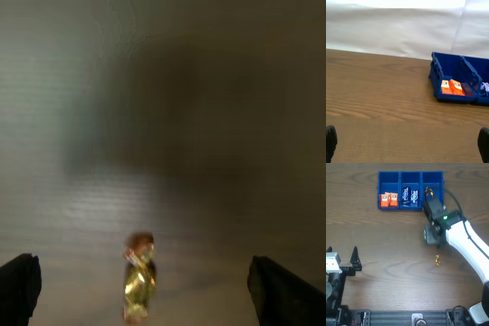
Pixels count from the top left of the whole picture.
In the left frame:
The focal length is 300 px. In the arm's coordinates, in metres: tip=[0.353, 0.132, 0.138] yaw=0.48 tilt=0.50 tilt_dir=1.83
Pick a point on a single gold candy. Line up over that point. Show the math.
Single gold candy: at (139, 283)
Going straight down, the gripper lands at: (142, 181)
Offset right in the picture ~ -0.005 m
Offset up in the picture ~ -0.089 m
Picture right, in the arm's axes = (cos(yaw), sin(yaw)) = (cos(0.48), sin(0.48)) = (0.887, 0.462)
Picture up, in the arm's axes = (-sin(yaw), cos(yaw)) = (-0.462, 0.887)
Move = offset right * picture right + offset up * picture up = -0.005 * (0.887, 0.462) + (-0.089) * (-0.462, 0.887) = (0.037, -0.081) m
New position = tip + move = (0.353, 0.132) + (0.037, -0.081) = (0.390, 0.051) m
Distance to move = sqrt(0.037**2 + (-0.081)**2) = 0.089 m
Lined up to begin with (within 0.02 m)? 0.089 >= 0.02, so no
